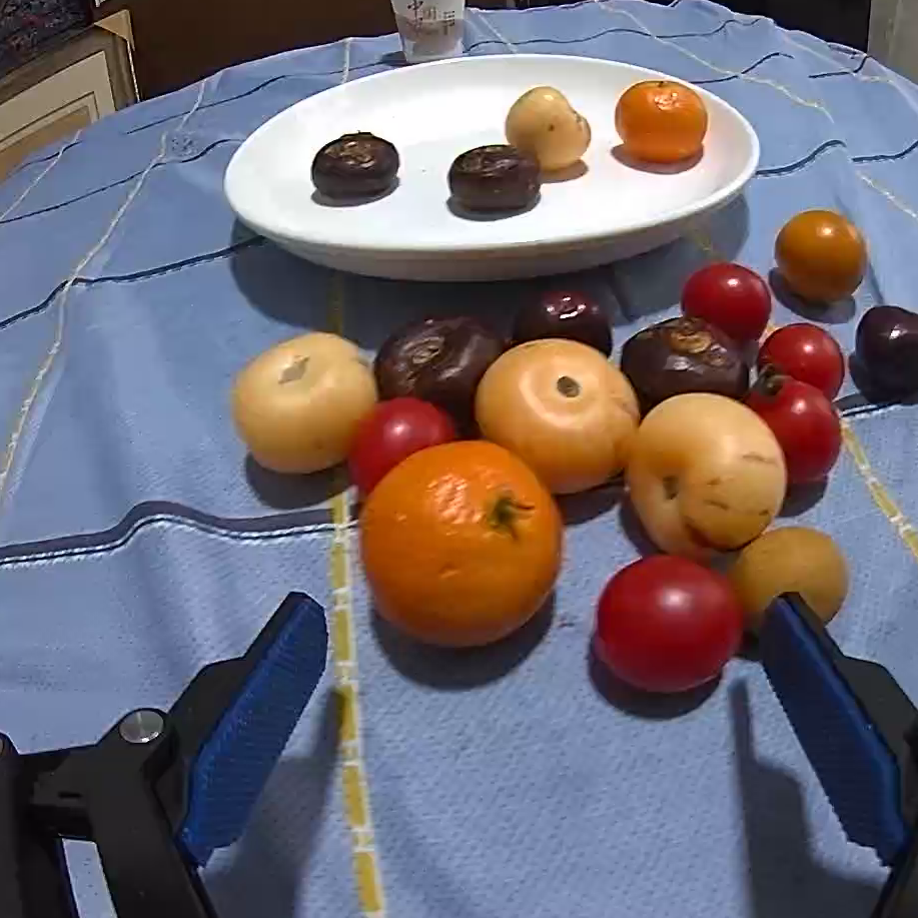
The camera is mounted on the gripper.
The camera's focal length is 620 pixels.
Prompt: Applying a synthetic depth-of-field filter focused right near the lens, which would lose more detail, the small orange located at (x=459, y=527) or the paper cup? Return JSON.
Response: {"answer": "the paper cup"}

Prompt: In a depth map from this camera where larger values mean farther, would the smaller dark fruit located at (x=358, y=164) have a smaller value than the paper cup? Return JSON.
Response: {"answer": "yes"}

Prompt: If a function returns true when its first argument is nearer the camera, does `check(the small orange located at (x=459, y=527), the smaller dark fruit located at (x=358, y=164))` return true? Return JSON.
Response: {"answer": "yes"}

